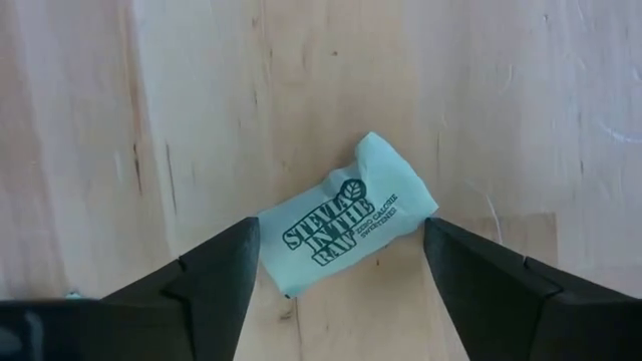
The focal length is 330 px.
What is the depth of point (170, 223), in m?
0.111
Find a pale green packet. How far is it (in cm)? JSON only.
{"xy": [371, 204], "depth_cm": 9.9}
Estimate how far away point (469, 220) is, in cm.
10.0
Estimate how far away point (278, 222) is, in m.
0.105
